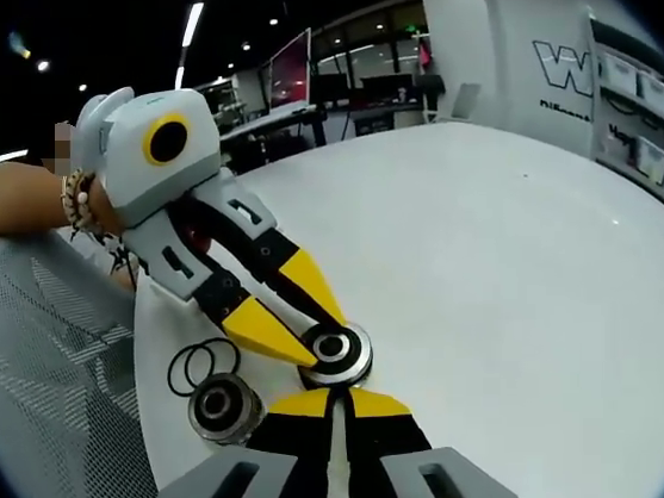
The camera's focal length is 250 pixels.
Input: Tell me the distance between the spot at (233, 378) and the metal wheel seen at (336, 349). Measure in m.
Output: roughly 0.060 metres
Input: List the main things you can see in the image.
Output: There are two grippers with yellow tips, two round metal parts, thin black rings, a white table, a grey mesh chair, a person's arm with a beaded bracelet, screens and shelves.
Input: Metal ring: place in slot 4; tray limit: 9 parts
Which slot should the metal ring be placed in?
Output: The metal ring should be placed in slot 4.
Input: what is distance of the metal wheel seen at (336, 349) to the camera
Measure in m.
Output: roughly 0.124 metres
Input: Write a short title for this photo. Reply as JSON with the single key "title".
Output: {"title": "Yellow-Tipped Grippers at Work on a White Table"}
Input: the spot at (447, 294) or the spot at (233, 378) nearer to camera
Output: the spot at (233, 378)
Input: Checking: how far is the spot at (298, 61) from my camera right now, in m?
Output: roughly 0.570 metres
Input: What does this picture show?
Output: A person's arm works a grey and white gripper with yellow tips, which is touching a round metal part on a white table, while a second gripper reaches in from the bottom edge.
